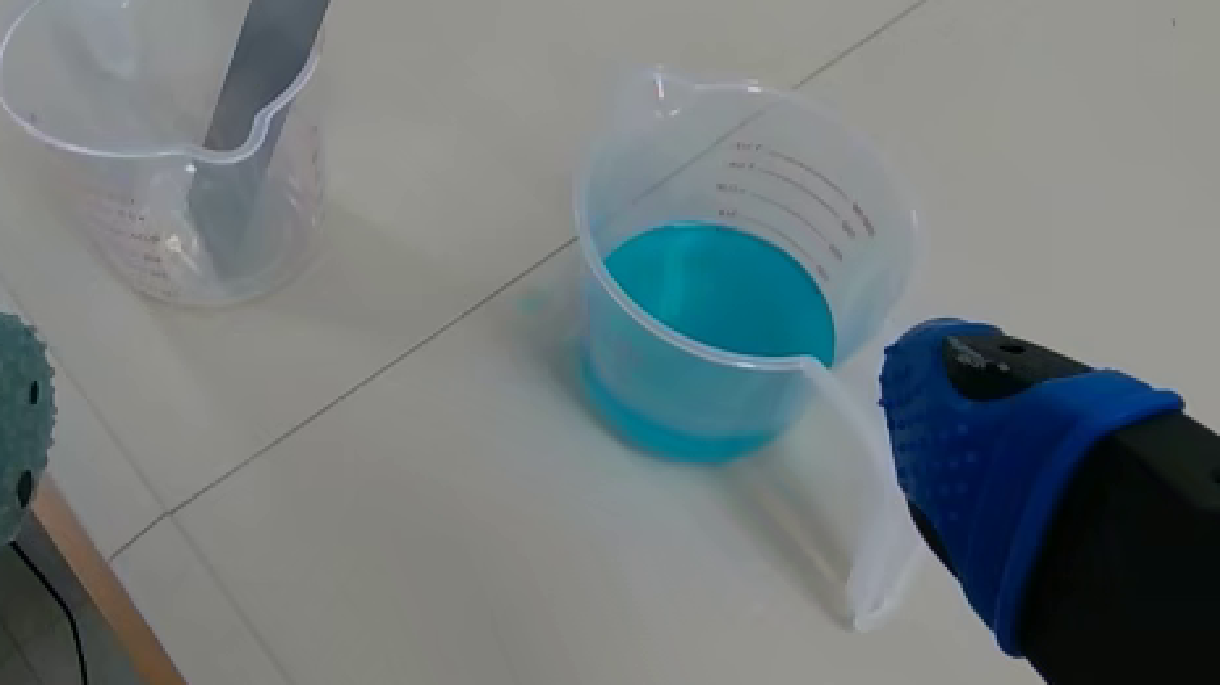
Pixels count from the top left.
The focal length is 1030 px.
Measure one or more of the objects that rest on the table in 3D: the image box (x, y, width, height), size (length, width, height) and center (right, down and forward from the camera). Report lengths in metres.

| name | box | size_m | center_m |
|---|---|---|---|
| clear plastic measuring cup | [575, 71, 341, 391] | [0.091, 0.085, 0.085] | [0.033, -0.012, 0.310] |

